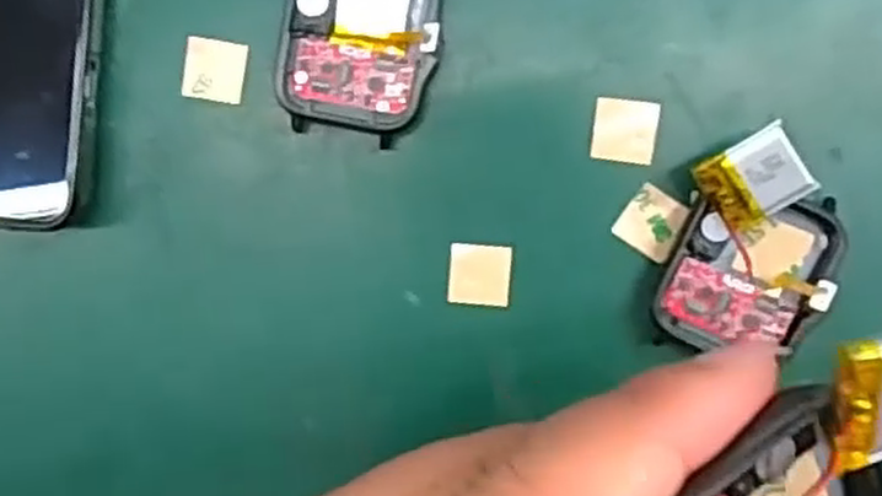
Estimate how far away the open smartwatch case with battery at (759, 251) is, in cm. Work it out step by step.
Opposite edges: (777, 120), (777, 346)
Real size ≈ 5.5 cm
Size in the image = 346 - 120 = 226 px
Focal length ≈ 950 px
Distance = focal length * real size / size in the image = 950 * 5.5 / 226 = 23.1 cm
